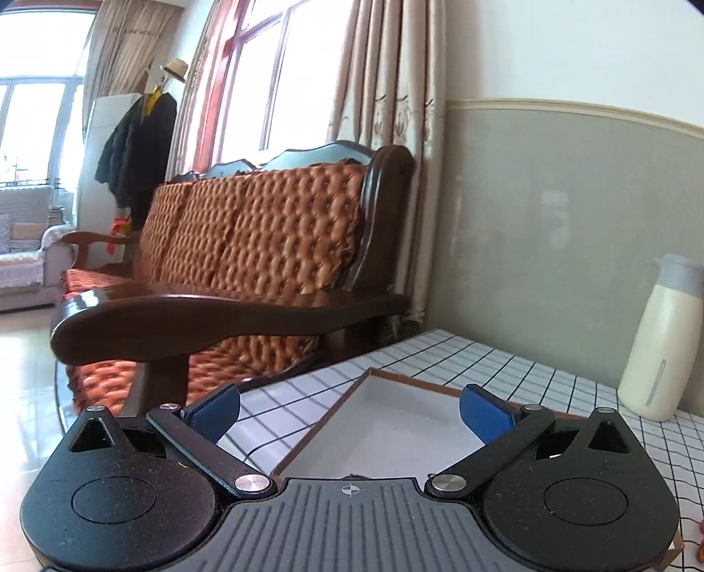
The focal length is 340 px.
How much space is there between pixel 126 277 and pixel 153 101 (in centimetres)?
124.0

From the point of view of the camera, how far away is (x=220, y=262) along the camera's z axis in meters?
0.965

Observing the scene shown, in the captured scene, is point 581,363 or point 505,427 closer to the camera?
point 505,427

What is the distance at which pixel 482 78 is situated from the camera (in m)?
0.676

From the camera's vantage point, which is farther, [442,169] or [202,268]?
[202,268]

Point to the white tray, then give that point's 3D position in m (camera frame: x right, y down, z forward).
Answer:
(396,426), at (0.049, 0.152, 0.339)

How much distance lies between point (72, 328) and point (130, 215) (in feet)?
6.514

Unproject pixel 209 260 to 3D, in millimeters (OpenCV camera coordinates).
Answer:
(-459, -86, 1015)

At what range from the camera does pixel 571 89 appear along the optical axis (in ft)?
1.740

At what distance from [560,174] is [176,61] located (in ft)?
7.631

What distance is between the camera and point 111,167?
165.8 centimetres

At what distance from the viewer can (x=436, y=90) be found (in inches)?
26.96

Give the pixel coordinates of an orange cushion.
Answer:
(244,283)

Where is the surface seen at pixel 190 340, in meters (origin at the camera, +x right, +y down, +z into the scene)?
(-0.191, 0.063, 0.361)

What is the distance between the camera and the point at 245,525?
45mm

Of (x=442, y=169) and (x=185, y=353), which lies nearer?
(x=185, y=353)

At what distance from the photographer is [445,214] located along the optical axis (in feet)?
2.482

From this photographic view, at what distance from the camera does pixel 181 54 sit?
2117 mm

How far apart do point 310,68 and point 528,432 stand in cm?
146.9
